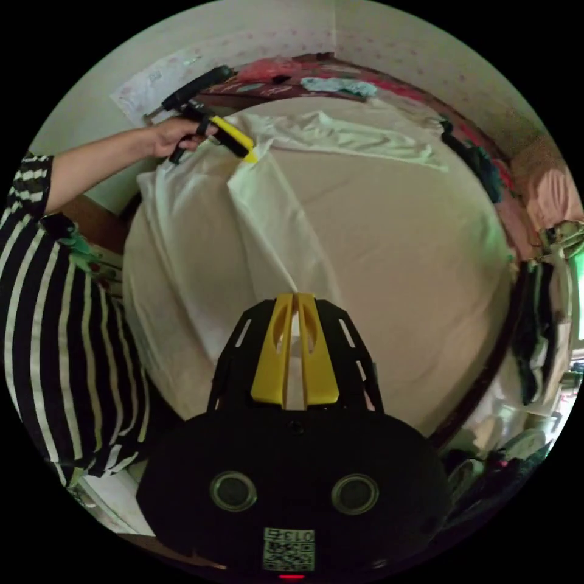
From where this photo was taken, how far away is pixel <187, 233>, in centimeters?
It's roughly 26.5 cm from the lens.
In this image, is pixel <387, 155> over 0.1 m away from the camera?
yes
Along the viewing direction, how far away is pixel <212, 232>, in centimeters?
25.8 cm from the camera.
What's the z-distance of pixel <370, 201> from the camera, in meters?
I'd estimate 0.241 m.
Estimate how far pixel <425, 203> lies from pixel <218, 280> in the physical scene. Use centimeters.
Estimated: 39.4 cm.
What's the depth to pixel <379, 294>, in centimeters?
About 22.1 cm.
